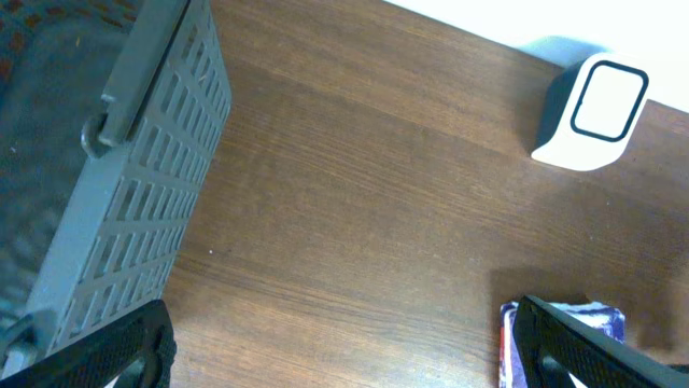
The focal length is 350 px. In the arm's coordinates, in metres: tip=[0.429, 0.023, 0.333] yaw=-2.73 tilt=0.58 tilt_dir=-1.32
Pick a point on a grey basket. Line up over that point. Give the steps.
Grey basket: pixel (156, 92)
Where the gripper would land: (317, 253)
Offset right in the image ≈ -0.097 m
Offset up in the image ≈ 0.102 m
Image right, in the arm's axes = (cos(yaw), sin(yaw)) = (cos(-2.73), sin(-2.73)) = (-0.916, -0.400)
Image up, in the arm's axes = (-sin(yaw), cos(yaw)) = (0.400, -0.916)
Move = offset right × image right + offset up × image up = -0.097 × (-0.916, -0.400) + 0.102 × (0.400, -0.916) = (0.130, -0.055) m
New position = tip + move = (0.429, 0.023) + (0.130, -0.055) = (0.559, -0.032) m
Distance to move = √(0.130² + (-0.055)²) = 0.141 m
Lined up before moving (within 0.02 m)? 0.141 ≥ 0.02, so no
